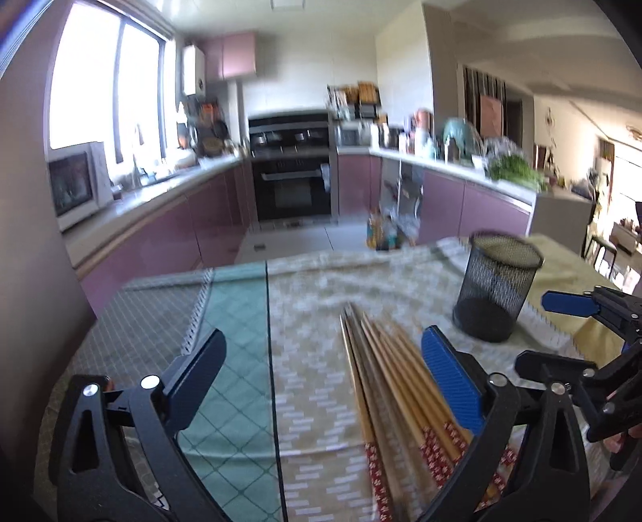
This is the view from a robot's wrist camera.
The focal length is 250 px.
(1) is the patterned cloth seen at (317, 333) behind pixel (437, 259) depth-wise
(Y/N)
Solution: N
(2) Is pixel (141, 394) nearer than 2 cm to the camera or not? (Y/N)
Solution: N
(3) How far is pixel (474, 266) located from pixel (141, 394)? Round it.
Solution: Approx. 27 cm
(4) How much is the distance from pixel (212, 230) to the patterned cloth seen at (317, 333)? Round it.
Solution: Approx. 123 cm
